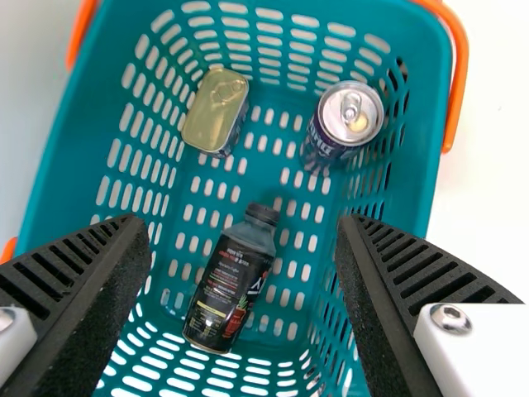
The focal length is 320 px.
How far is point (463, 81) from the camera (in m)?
0.210
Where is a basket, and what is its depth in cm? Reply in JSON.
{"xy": [116, 159], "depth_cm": 28.1}
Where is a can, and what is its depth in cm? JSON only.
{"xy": [345, 120], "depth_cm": 26.4}
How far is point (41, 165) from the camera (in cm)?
21.0
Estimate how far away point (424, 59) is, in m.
0.241
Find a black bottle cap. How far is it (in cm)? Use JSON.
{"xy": [258, 211], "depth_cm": 35.5}
